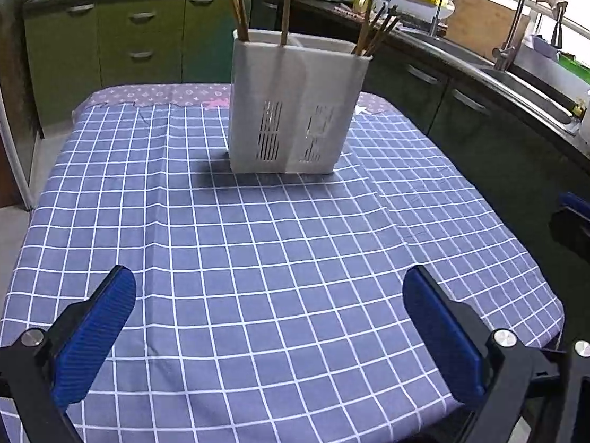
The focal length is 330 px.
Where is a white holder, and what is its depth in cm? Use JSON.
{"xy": [298, 108], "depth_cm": 34.4}
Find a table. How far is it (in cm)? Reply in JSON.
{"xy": [217, 256], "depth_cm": 29.0}
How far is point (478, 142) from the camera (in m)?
0.79
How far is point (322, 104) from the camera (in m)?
0.34
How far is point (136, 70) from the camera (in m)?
1.63
